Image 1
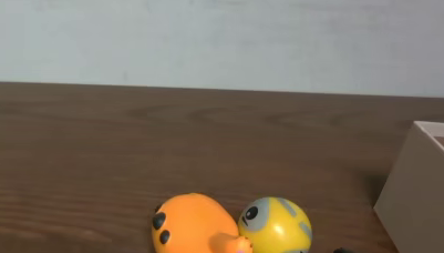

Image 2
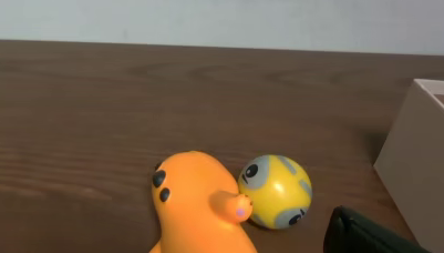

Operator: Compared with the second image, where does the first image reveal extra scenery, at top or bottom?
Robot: Top.
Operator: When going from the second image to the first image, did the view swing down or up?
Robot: Up.
